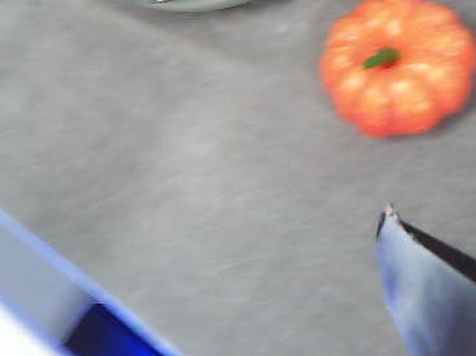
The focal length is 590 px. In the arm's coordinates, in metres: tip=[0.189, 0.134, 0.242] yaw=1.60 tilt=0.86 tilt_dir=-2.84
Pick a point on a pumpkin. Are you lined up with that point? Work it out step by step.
Pumpkin: at (397, 63)
Going straight down, the gripper lands at: (292, 333)
Error right in the picture: about 0.074 m
Error up in the picture: about 0.131 m
Picture right, in the arm's axes = (cos(yaw), sin(yaw)) = (cos(1.60), sin(1.60)) = (-0.029, 1.000)
Picture up, in the arm's axes = (-sin(yaw), cos(yaw)) = (-1.000, -0.029)
Move = error right * picture right + error up * picture up = 0.074 * (-0.029, 1.000) + 0.131 * (-1.000, -0.029) = (-0.133, 0.070) m
Goal = tip + move = (0.189, 0.134) + (-0.133, 0.070) = (0.056, 0.204) m
Length of the move = sqrt((-0.133)^2 + 0.070^2) = 0.150 m
Lined up (within 0.02 m)? 0.150 >= 0.02, so no
